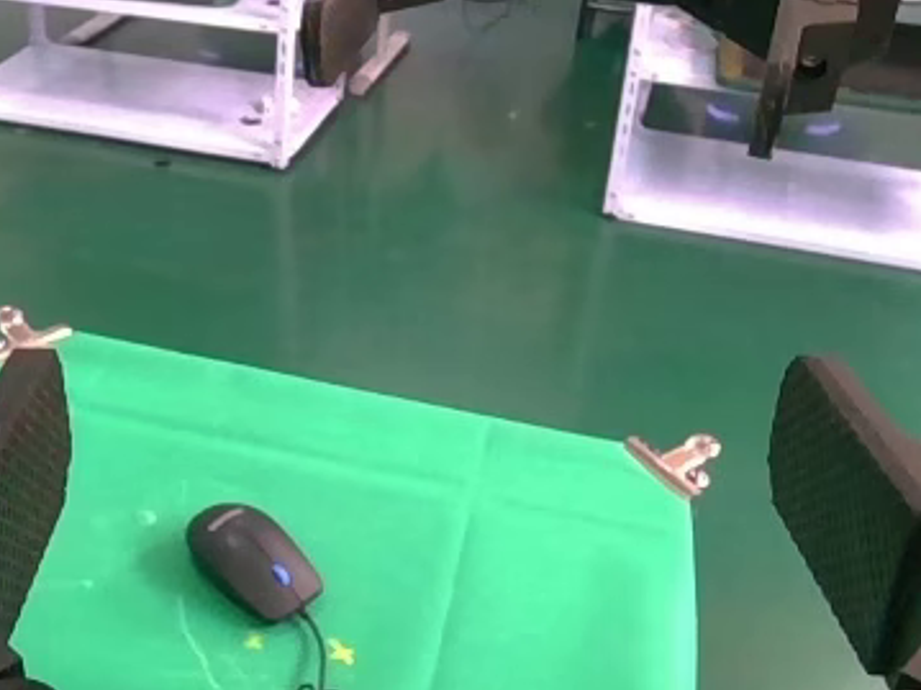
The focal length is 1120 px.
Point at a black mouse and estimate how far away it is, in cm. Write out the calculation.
Pixel: (247, 555)
Edges: (205, 511), (301, 607)
Apparent size = √((301 - 205)² + (607 - 511)²) = 136 px
Physical size ≈ 9.6 cm
Distance = focal length · physical size / apparent size = 1120 · 9.6 / 136 = 79.1 cm
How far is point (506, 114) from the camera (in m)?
3.399
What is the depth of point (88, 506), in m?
0.808
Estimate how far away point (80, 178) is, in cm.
289.9
